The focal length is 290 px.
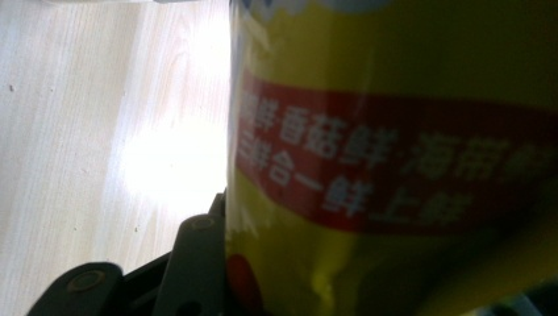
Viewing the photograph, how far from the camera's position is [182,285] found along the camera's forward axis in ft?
0.206

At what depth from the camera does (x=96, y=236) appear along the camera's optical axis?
7.96 inches

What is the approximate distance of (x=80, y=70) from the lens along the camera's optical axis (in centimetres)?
17.8

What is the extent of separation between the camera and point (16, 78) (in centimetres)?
14.3

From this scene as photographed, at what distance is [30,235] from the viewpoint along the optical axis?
0.513 ft

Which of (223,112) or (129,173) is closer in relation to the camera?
(129,173)

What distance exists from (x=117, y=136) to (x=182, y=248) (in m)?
0.174

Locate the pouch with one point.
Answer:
(396, 158)

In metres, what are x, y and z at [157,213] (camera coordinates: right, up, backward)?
(-0.115, -0.053, -0.272)

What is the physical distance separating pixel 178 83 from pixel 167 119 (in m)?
0.040

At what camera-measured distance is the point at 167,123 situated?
0.908 ft

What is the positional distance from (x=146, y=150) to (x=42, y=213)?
9.7 centimetres

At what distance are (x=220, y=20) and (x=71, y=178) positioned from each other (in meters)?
0.277

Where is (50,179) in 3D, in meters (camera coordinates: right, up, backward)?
(-0.132, -0.013, -0.165)

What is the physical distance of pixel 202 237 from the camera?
78 mm

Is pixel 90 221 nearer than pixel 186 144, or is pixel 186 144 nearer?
pixel 90 221

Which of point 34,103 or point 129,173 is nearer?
point 34,103

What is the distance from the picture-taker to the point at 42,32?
0.154 metres
